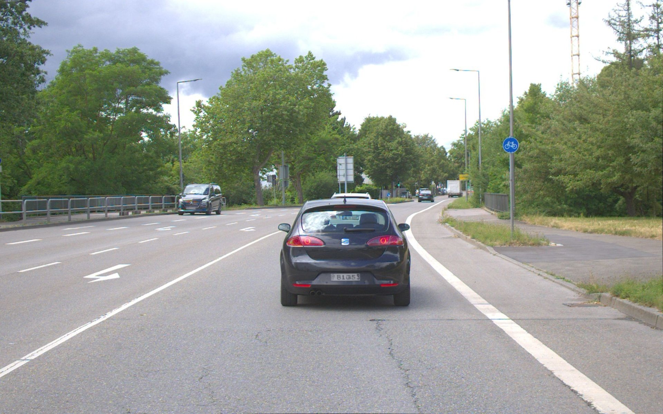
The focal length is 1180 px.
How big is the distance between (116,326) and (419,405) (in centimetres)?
572

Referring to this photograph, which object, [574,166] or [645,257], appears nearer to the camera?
[645,257]

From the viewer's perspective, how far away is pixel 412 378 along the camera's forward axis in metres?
9.76

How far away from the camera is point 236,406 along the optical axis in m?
8.56

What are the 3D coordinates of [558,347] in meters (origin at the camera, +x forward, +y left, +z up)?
(11.76, -2.28, -1.43)

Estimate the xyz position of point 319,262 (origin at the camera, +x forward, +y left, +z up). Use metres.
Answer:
(14.82, 0.12, -0.74)

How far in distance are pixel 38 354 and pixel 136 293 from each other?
6.89m

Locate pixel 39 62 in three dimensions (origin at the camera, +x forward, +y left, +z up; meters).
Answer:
(50.94, 12.49, 6.01)

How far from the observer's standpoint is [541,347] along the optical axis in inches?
463

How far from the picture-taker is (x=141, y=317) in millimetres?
14563

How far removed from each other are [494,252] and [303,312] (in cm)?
1539

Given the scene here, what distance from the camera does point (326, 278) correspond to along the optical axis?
577 inches

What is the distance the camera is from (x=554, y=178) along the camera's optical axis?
53.1 metres

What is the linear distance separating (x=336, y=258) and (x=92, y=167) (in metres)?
63.1

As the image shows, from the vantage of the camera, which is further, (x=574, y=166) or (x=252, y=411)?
(x=574, y=166)

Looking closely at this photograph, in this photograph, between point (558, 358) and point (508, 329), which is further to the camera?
point (508, 329)

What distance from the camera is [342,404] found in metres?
8.69

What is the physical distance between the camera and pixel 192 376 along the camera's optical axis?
32.4 feet

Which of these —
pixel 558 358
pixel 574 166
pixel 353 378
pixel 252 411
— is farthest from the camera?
pixel 574 166

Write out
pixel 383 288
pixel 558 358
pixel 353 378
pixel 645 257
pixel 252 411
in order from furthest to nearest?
pixel 645 257 > pixel 383 288 > pixel 558 358 > pixel 353 378 > pixel 252 411

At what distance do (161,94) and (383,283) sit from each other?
6610 centimetres

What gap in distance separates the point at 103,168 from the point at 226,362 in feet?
221

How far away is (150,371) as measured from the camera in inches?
398
